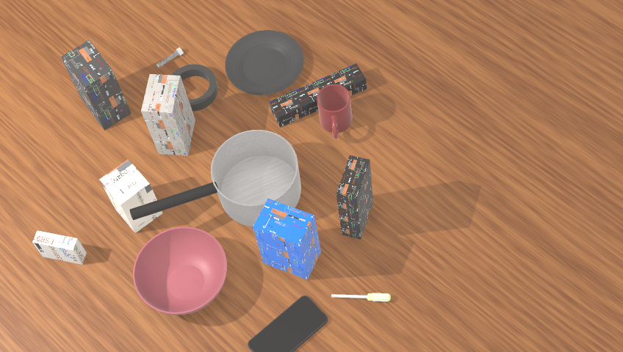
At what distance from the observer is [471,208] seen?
2103mm

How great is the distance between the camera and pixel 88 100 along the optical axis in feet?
7.205

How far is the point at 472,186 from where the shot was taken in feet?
6.977

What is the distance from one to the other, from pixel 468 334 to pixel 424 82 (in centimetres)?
56.3

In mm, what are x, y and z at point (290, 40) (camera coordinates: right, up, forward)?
(-45, 292, 2317)

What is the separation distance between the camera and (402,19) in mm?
2341

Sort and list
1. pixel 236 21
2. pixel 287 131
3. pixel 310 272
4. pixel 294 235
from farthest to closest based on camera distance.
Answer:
1. pixel 236 21
2. pixel 287 131
3. pixel 310 272
4. pixel 294 235

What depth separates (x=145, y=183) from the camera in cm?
204.9

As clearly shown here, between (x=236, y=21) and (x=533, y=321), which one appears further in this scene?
(x=236, y=21)

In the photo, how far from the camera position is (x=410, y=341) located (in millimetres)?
1981

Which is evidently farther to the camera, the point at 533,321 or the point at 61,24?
the point at 61,24

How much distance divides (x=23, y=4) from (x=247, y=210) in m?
0.803

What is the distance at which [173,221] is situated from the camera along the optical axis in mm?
2145

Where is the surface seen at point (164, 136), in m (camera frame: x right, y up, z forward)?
(-0.295, 0.079, 2.158)

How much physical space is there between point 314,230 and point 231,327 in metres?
0.245

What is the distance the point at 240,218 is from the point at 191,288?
0.166 metres

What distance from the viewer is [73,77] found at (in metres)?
2.191
